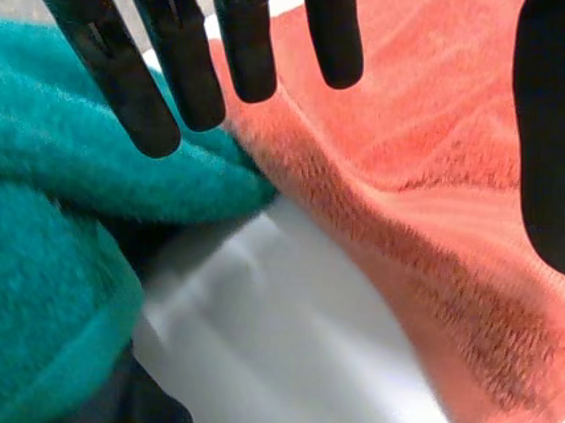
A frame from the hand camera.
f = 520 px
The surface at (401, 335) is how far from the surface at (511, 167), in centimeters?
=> 8.4 centimeters.
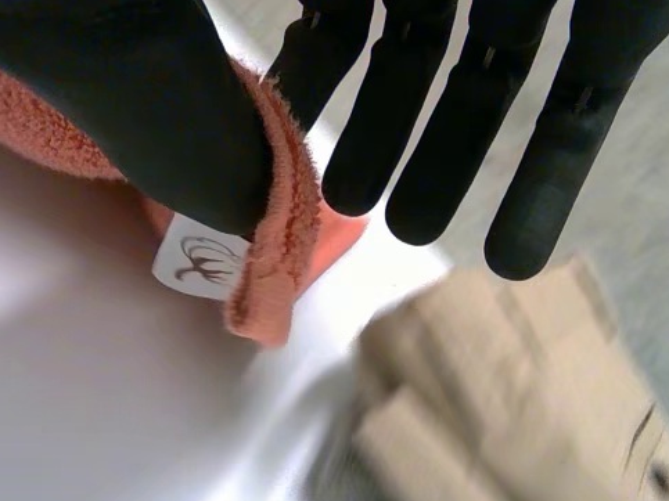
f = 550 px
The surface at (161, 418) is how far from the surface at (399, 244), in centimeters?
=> 33.8 centimeters.
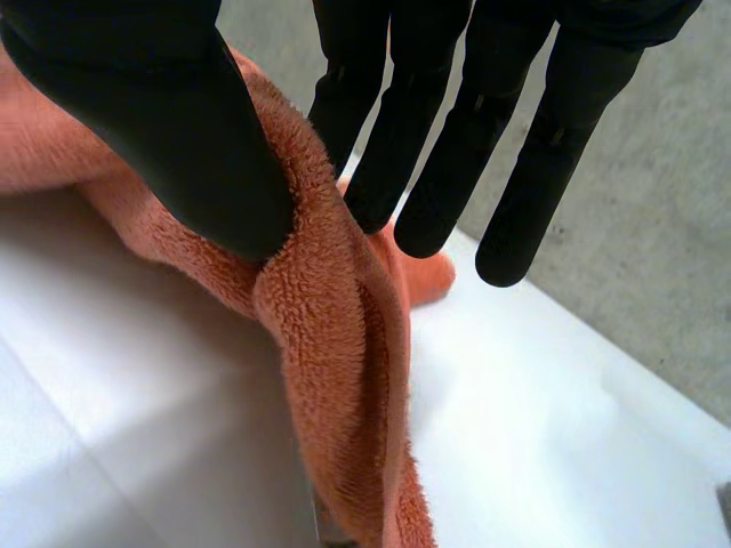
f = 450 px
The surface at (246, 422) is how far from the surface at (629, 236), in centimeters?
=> 51.9 centimeters.
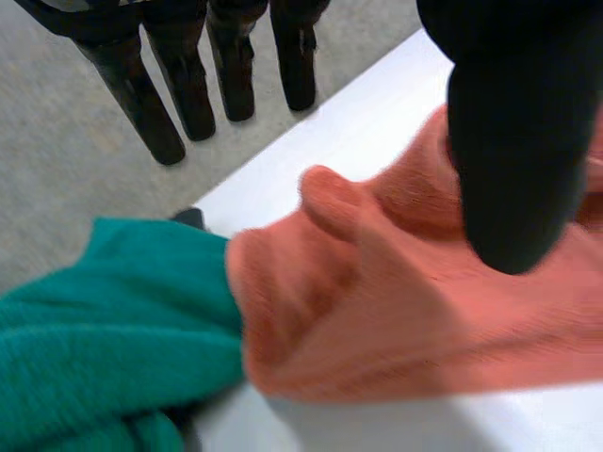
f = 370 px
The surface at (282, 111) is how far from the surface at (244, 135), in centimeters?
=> 7.2 centimeters.
